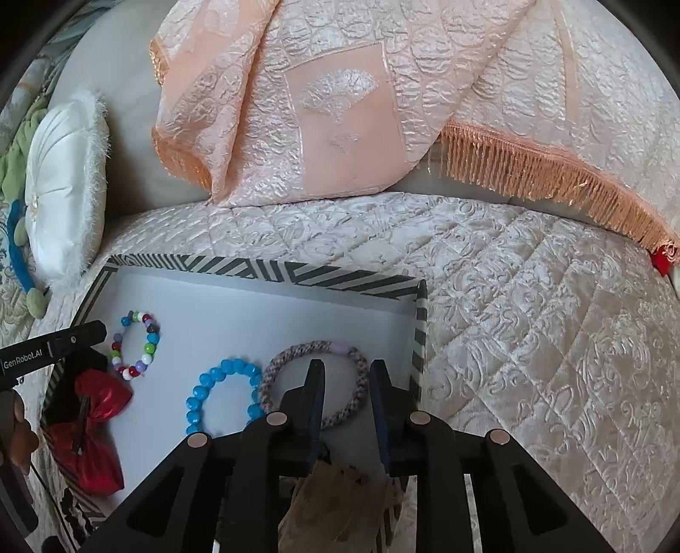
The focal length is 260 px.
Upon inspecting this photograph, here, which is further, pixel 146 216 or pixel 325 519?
pixel 146 216

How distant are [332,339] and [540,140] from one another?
227 mm

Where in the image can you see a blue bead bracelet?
(223,396)

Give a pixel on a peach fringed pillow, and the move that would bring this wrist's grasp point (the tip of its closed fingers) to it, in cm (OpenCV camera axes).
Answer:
[340,94], offset (-0.3, -20.4, 3.4)

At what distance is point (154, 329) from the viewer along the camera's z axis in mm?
179

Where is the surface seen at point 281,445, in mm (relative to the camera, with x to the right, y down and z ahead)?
(-18, 42, 68)

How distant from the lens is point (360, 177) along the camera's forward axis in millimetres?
218

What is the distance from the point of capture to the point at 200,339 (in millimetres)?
172

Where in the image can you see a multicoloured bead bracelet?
(136, 347)

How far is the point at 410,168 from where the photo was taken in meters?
0.197

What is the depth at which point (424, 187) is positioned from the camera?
0.737 ft

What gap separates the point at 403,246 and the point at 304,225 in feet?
0.306

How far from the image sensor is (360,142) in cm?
19.0

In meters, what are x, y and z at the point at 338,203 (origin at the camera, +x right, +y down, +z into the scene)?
(-0.004, -0.098, 0.246)

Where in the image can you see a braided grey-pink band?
[362,376]

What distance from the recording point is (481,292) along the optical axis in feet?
0.540

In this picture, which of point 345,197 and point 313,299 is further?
point 345,197

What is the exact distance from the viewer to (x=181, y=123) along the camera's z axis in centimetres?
18.8

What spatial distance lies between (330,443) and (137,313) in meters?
0.209

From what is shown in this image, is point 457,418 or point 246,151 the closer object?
point 457,418

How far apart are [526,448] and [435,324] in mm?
99

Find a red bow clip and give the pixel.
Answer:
(92,430)
